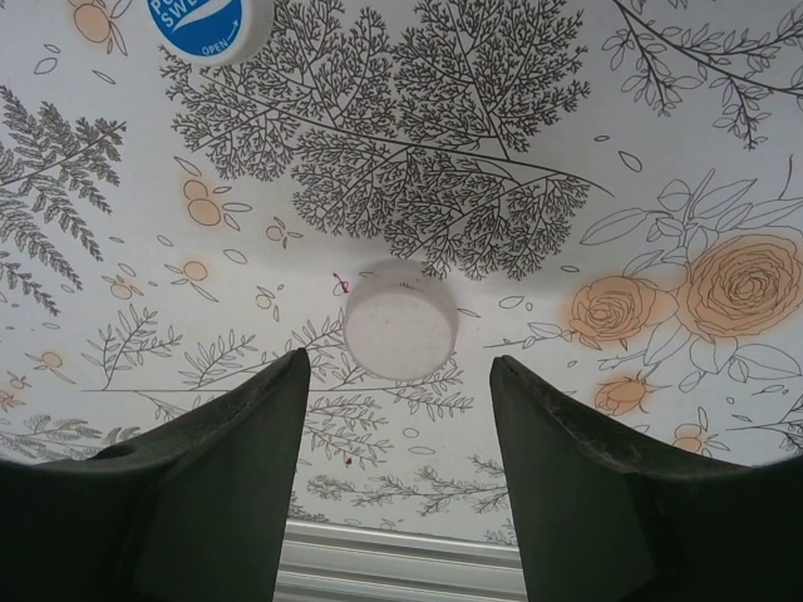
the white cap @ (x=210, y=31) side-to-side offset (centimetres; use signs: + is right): -5
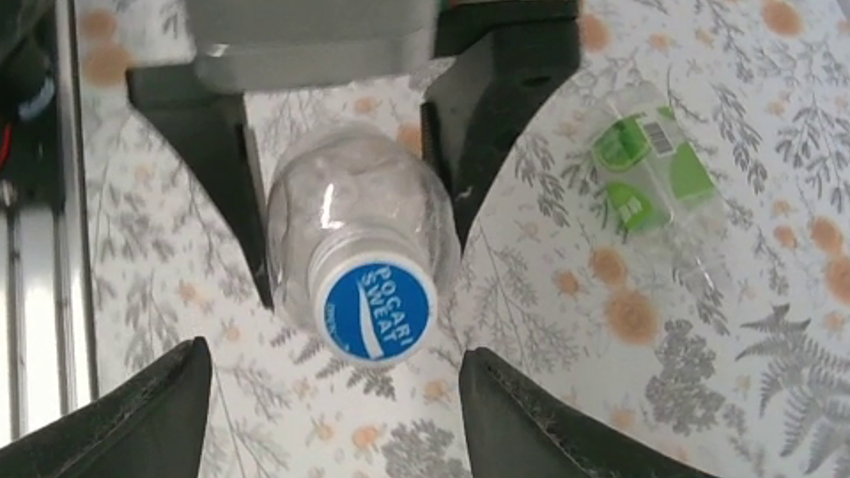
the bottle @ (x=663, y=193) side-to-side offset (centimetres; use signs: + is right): 23
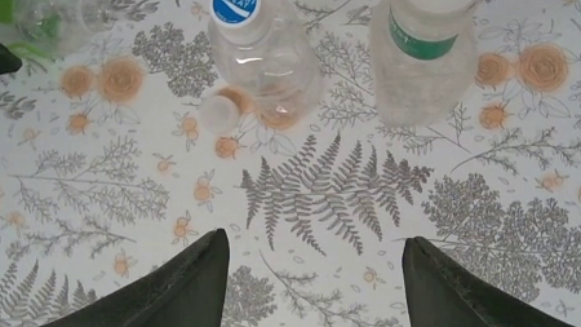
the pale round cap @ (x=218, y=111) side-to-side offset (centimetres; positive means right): -8
